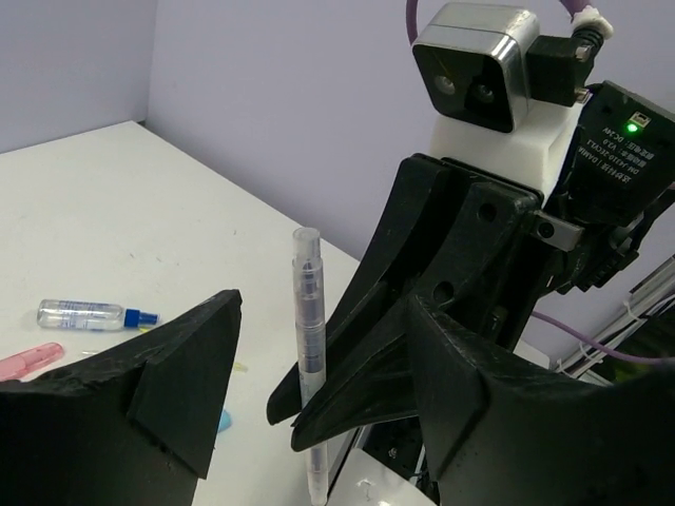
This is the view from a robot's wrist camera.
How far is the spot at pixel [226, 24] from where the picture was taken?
73.5 cm
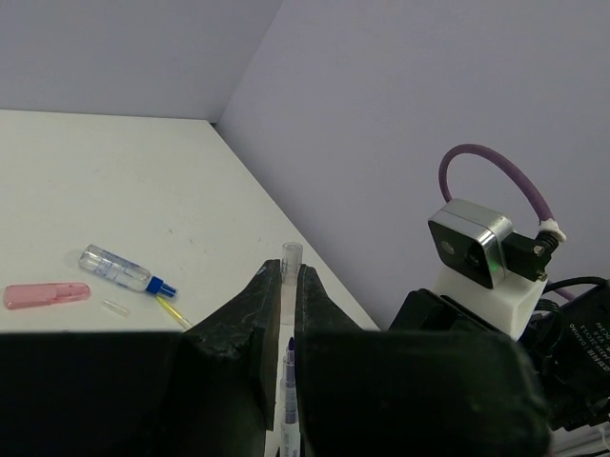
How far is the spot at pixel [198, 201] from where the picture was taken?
71.4 cm
